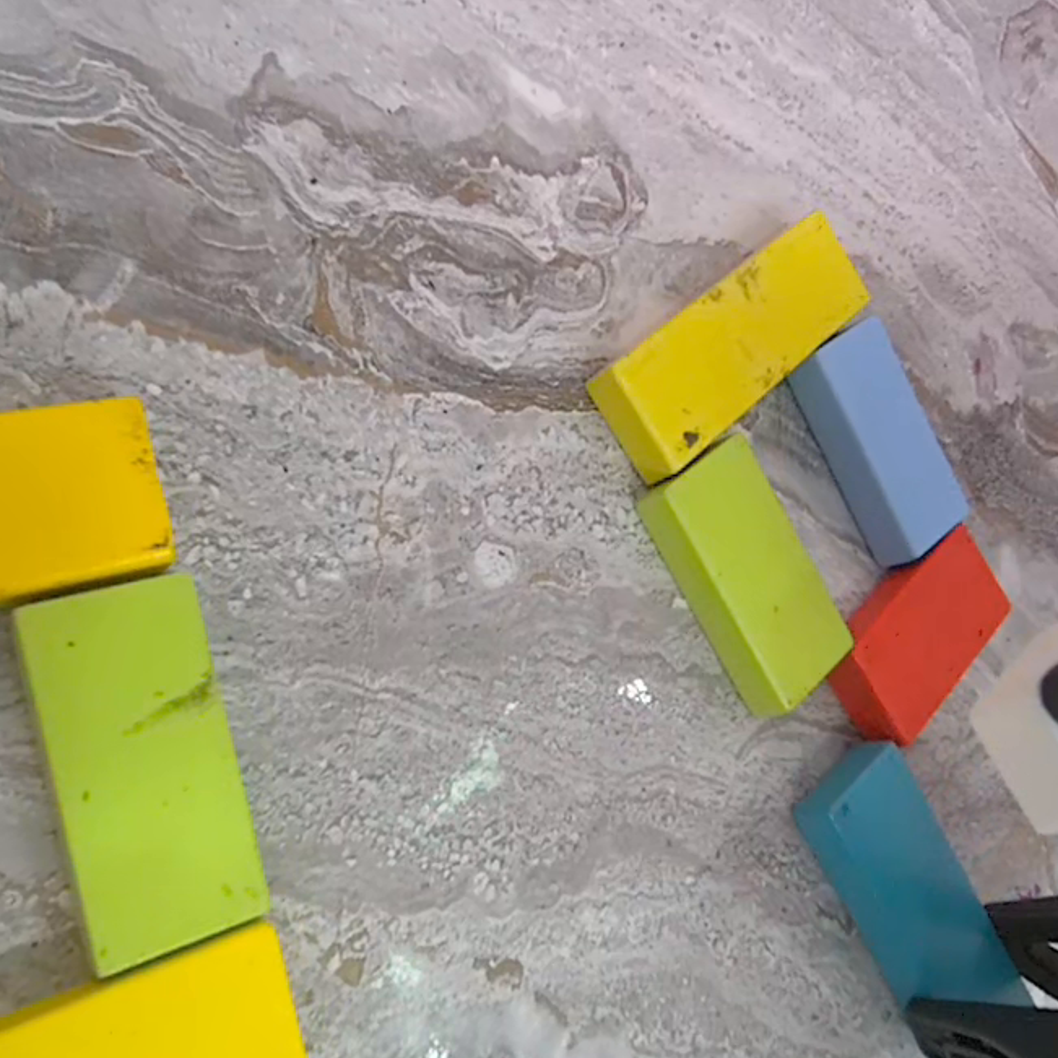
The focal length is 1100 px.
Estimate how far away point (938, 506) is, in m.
0.307
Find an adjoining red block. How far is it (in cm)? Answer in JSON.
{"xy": [930, 620], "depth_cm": 29.9}
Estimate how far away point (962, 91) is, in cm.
37.1
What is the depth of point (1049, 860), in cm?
32.8
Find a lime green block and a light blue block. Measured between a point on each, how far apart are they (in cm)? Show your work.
Lime green block: pixel (117, 646), depth ≈ 19.2 cm
Light blue block: pixel (855, 395), depth ≈ 29.9 cm
Difference across the image ≈ 16.4 cm
Depth difference = 29.9 − 19.2 = 10.7 cm
Straight-line distance = √(difference across the image² + depth difference²) = √(16.4² + 10.7²) = 19.6 cm
